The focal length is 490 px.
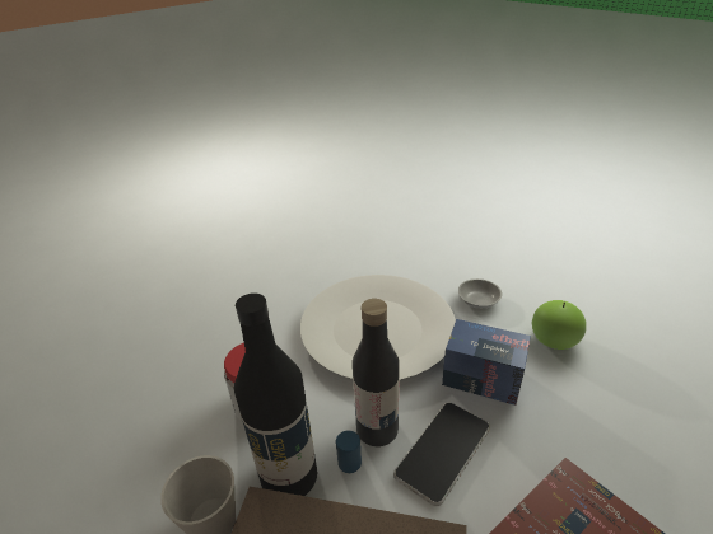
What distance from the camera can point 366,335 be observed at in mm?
576

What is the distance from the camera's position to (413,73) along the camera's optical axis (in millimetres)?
2182

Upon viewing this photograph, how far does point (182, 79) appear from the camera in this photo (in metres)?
2.290

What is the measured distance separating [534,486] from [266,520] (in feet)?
1.100

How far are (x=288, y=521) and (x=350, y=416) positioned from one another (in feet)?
0.643

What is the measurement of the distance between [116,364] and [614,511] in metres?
0.761

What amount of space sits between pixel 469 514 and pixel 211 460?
320 mm

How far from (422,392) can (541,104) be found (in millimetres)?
1396

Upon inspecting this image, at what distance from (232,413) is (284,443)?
0.214m

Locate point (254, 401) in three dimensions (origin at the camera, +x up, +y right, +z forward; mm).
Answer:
(-140, -107, 505)

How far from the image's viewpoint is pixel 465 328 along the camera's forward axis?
745mm

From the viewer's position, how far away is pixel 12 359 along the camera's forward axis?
0.840 metres

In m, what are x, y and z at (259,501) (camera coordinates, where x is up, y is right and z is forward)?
(-0.276, -0.114, 0.568)

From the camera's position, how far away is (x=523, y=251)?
104.0cm

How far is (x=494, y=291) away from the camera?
0.915m

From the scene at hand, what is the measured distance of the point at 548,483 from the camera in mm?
606

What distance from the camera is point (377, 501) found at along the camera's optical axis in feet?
2.013

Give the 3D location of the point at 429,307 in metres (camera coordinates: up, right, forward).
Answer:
(-0.073, 0.133, 0.889)
